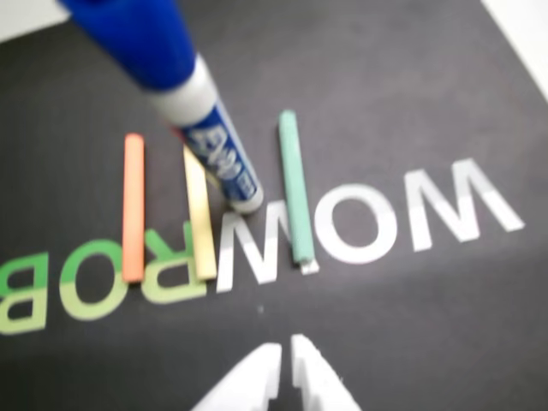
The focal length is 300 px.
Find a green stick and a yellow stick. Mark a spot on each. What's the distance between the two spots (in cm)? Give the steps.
Green stick: pixel (294, 184), depth ≈ 14.5 cm
Yellow stick: pixel (199, 214), depth ≈ 14.7 cm
Offset across the image ≈ 4.9 cm
Depth offset = 14.7 − 14.5 = 0.2 cm
Distance = √(offset across the image² + depth offset²) = √(4.9² + 0.2²) = 4.9 cm
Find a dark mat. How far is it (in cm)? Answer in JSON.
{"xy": [411, 103], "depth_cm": 16.1}
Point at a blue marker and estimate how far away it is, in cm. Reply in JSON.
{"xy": [214, 153], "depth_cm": 9.3}
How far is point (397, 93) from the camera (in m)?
0.164
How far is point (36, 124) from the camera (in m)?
0.186
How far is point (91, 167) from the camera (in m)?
0.172
